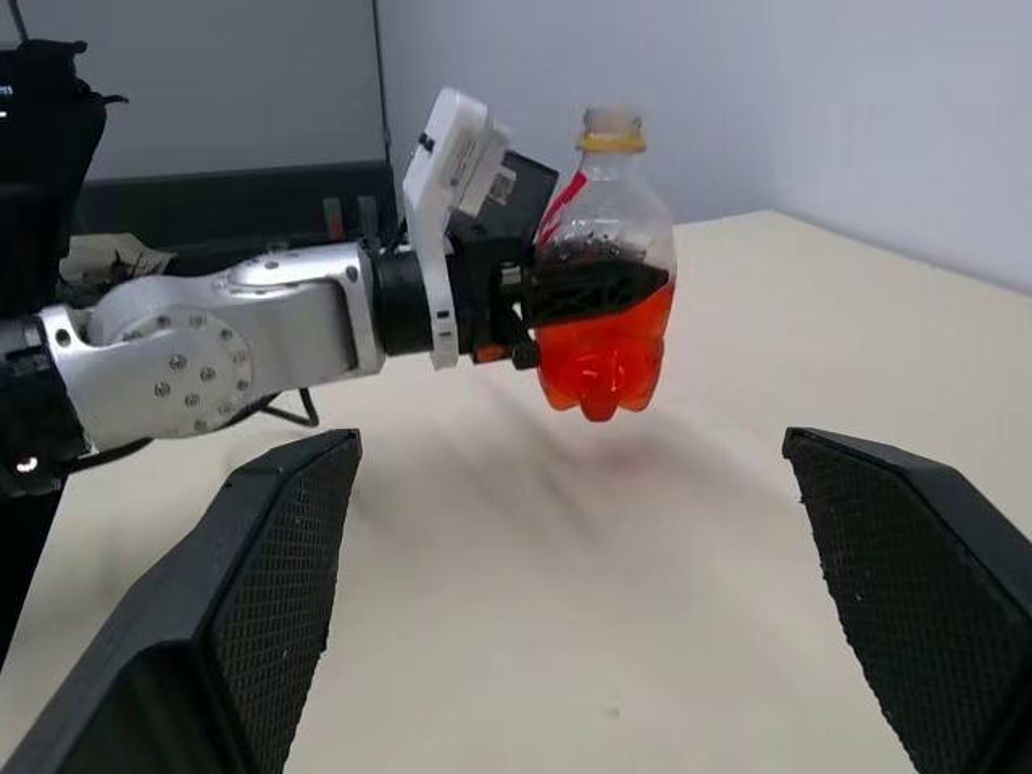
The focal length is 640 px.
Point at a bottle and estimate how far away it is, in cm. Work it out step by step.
Position in the image: (600, 363)
Edges: (603, 420), (608, 107)
Size in the image = sqrt((608 - 603)^2 + (420 - 107)^2) = 313 px
Actual size: about 15.9 cm
Distance from the camera = focal length * actual size / size in the image = 640 * 15.9 / 313 = 32.5 cm
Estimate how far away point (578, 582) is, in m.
0.29
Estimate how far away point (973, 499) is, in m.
0.07
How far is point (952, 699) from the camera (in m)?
0.07
